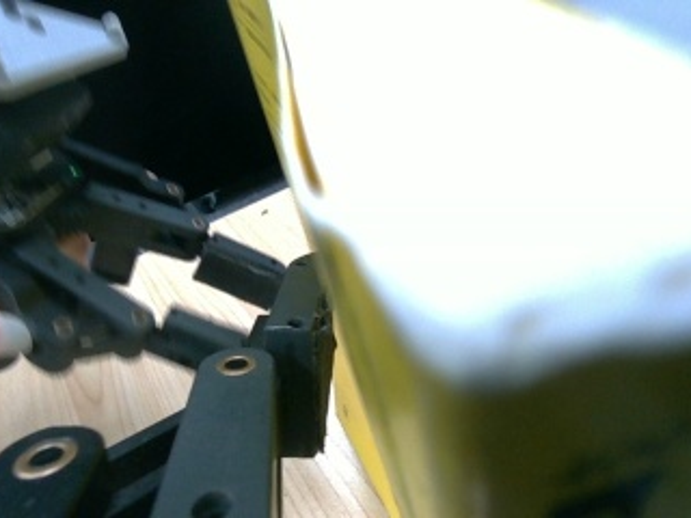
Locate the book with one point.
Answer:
[571, 268]

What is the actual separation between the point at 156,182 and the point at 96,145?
1.177 metres

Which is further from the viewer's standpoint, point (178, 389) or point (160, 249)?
point (178, 389)

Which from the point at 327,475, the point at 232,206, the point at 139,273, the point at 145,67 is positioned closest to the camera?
the point at 327,475

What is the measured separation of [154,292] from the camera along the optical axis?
0.372 metres

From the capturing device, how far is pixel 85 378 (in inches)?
12.34

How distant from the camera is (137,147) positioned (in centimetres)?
129.0

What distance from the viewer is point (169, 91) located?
1.251 m

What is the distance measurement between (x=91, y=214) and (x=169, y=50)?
117.0 cm

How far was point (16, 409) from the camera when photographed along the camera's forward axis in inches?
11.91

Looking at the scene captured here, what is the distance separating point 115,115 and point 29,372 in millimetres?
1049

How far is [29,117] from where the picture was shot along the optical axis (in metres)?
0.150

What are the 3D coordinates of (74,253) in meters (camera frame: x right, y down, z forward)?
(-0.114, -0.002, 0.199)

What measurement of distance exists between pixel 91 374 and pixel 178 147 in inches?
45.87

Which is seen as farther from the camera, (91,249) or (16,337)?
(91,249)

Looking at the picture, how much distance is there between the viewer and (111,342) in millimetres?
157

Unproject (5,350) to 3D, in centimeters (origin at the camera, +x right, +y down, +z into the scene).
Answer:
(-9.9, 2.7, 13.8)

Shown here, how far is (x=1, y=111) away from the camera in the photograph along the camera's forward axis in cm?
14.3
